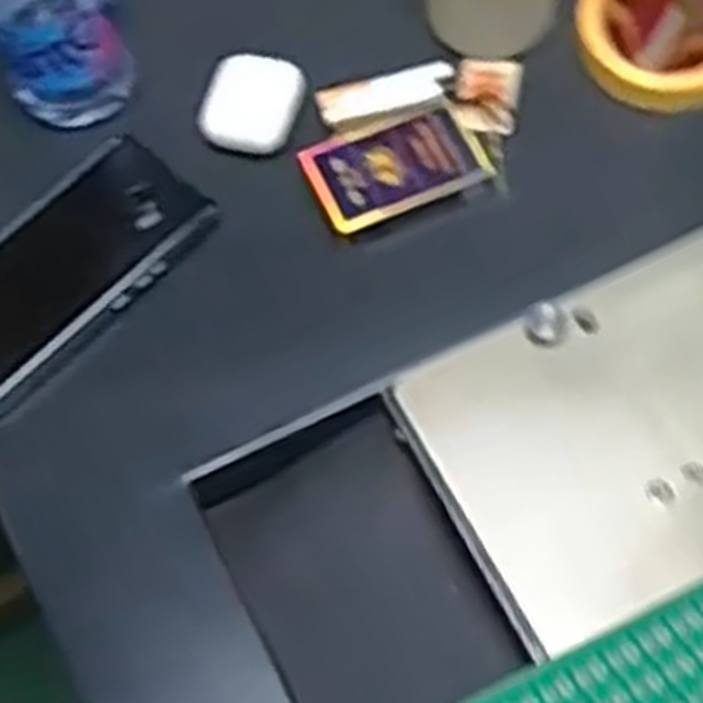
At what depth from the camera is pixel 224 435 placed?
695mm

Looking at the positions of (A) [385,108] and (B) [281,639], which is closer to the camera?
(B) [281,639]

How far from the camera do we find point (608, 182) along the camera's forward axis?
86.4cm

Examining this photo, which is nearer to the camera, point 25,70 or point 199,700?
point 199,700

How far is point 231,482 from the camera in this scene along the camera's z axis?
67.9 centimetres

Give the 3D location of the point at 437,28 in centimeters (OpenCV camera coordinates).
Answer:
(4.9, -18.3, 75.6)

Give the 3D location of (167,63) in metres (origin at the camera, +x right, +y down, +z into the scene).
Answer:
(-0.120, -0.188, 0.882)

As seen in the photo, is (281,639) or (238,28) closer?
(281,639)

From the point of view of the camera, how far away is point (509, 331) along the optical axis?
66.5 centimetres

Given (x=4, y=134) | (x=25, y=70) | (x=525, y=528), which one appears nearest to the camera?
(x=525, y=528)

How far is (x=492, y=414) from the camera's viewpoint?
654mm

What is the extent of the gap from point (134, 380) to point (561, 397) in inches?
8.77

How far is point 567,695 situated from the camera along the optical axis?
531mm

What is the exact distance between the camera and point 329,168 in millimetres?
712

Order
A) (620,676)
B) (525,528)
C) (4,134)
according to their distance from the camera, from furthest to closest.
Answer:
(4,134)
(525,528)
(620,676)

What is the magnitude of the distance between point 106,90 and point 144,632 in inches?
11.92

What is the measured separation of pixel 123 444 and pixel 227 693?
14.1 centimetres

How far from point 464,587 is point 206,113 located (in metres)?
0.296

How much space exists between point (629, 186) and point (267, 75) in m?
0.265

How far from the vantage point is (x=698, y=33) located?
723 millimetres

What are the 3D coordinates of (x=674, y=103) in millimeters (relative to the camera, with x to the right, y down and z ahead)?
(184, -141, 750)

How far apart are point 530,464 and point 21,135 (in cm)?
39.4

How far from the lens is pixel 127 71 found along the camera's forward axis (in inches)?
29.66
